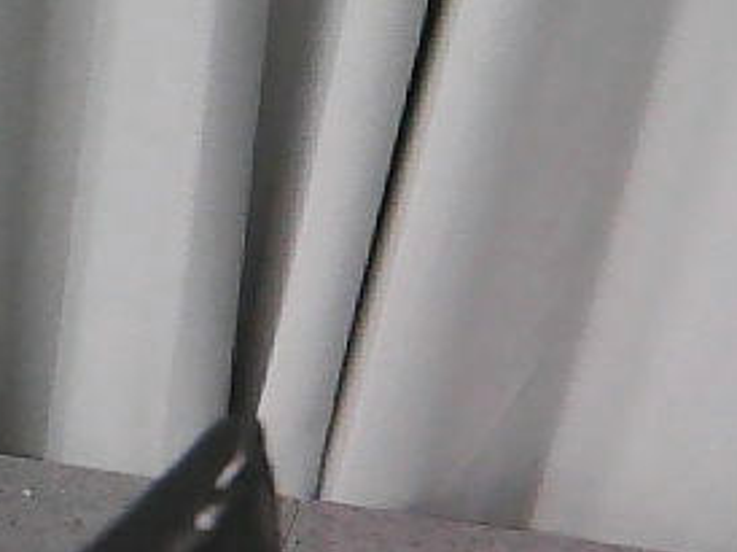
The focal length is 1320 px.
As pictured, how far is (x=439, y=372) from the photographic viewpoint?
0.688 m

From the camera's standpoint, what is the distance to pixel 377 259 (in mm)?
669

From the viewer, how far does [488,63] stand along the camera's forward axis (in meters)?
0.609

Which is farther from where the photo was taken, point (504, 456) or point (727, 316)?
point (504, 456)

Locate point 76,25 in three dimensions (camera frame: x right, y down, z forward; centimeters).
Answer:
(-13.9, -12.1, 65.0)

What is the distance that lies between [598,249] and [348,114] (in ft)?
0.518

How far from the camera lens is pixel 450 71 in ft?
2.015

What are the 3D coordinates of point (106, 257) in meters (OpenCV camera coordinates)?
(-0.129, -0.010, 0.681)

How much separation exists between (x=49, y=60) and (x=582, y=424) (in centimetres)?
33.7

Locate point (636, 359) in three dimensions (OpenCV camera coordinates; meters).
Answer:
(0.142, 0.045, 0.702)

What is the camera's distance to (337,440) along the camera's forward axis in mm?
710

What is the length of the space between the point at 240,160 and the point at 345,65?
0.240ft

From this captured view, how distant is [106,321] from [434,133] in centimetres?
19.7

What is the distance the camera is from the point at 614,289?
27.41 inches

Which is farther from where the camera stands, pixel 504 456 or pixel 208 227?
pixel 504 456

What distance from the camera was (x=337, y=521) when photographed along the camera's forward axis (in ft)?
2.316

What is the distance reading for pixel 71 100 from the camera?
665mm

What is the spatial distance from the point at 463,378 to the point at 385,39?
7.46 inches

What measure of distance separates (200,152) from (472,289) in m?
0.151

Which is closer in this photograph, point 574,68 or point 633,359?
point 574,68

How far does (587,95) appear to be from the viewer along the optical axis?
0.642 meters
